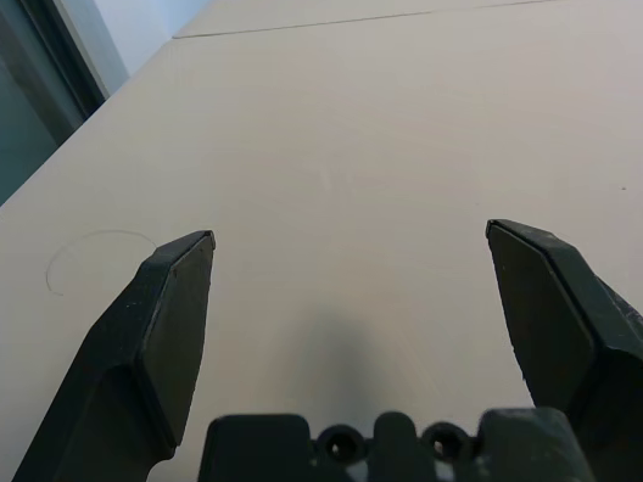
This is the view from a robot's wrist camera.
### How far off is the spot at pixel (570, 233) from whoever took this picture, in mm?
209 millimetres

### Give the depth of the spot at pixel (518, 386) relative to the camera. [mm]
163 millimetres

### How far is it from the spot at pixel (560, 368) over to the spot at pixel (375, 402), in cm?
8.9 centimetres

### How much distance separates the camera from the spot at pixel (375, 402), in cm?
16.7 centimetres

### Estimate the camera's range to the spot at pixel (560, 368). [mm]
87 millimetres

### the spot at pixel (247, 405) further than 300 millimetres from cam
No

